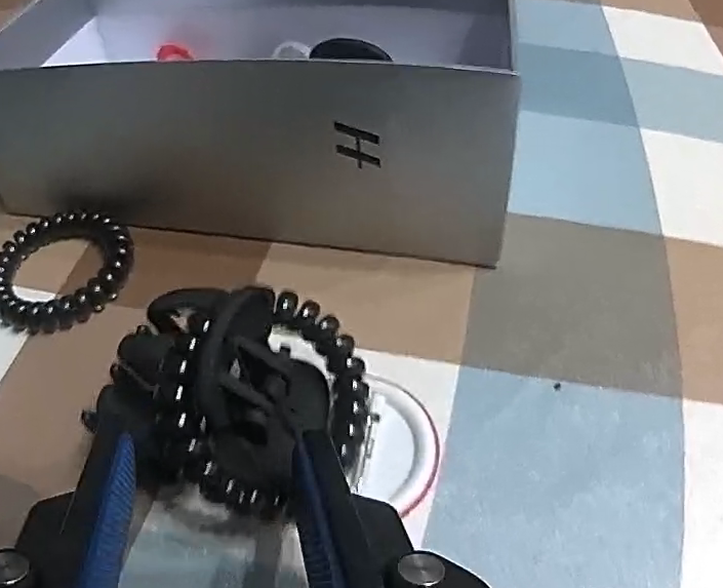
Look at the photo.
is point (x=333, y=237) more distant from the lens than point (x=594, y=392)
Format: JSON
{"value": true}
Find the depth of point (x=375, y=75). Give it in millimetres. Format: JSON
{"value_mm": 147}
Can you tell how far point (x=111, y=470) is from the camera? Give it in millimetres. Format: JSON
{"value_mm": 94}
Give the depth of point (x=157, y=378) relative to the camera. Give it in millimetres. Format: JSON
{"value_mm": 132}
Say the depth of point (x=321, y=355). Give it in millimetres. Format: JSON
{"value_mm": 144}
